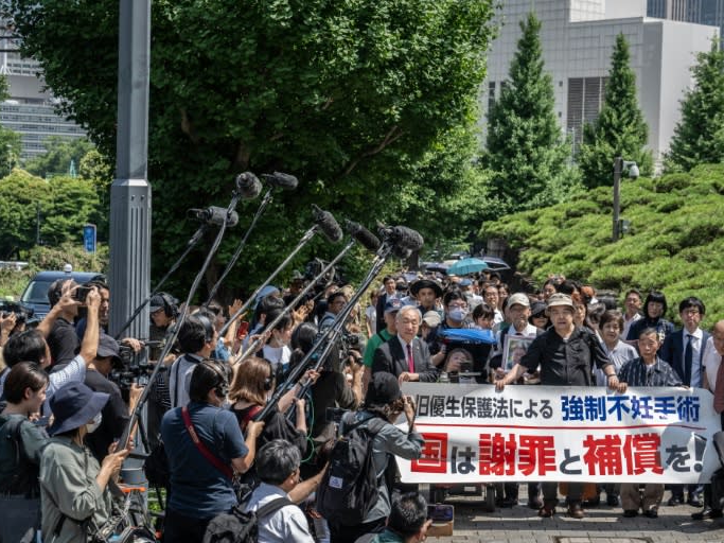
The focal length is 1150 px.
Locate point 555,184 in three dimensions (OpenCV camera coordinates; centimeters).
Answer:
(943, -425, 5608)

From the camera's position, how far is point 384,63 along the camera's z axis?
1831cm

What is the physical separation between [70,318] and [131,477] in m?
1.29

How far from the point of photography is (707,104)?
52827 millimetres

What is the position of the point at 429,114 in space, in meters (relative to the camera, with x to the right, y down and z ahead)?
(1.16, -2.68, 19.67)

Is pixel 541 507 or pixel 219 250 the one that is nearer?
pixel 541 507

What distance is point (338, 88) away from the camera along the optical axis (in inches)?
724

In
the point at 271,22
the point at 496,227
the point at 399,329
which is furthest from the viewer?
the point at 496,227

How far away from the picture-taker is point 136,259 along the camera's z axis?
798cm

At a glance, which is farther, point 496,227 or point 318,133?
point 496,227

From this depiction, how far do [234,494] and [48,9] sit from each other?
546 inches

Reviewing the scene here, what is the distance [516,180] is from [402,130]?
120 ft

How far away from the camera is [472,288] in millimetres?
22771

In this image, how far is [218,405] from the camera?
640 cm

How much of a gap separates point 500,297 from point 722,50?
3852 centimetres

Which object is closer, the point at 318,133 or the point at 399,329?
the point at 399,329

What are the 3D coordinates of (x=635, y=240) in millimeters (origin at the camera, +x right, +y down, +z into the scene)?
(5208, -595, 21958)

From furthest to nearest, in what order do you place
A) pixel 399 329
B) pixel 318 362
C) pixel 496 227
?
1. pixel 496 227
2. pixel 399 329
3. pixel 318 362

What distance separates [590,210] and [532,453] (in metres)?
23.4

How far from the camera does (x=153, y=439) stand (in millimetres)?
8883

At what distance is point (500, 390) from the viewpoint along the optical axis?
32.8 ft

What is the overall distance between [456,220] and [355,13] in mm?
33532

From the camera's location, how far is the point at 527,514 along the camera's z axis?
1016 centimetres
